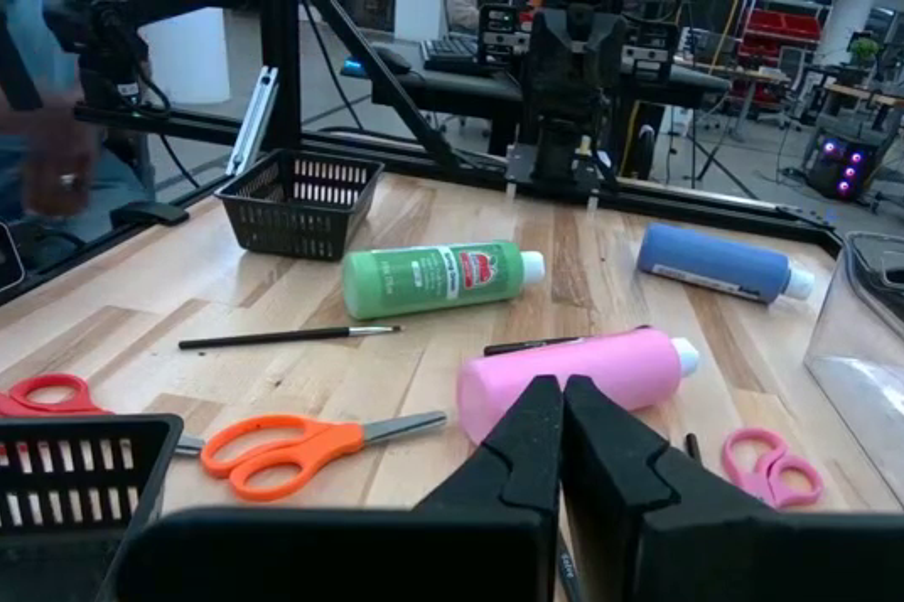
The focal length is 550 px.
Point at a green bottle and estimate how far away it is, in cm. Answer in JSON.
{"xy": [417, 279], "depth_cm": 39.6}
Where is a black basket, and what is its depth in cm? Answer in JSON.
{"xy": [316, 213], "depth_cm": 44.2}
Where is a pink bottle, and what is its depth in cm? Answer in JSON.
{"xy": [634, 361], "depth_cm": 33.3}
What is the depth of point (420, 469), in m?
0.288
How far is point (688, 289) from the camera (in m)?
0.541
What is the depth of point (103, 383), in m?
0.308
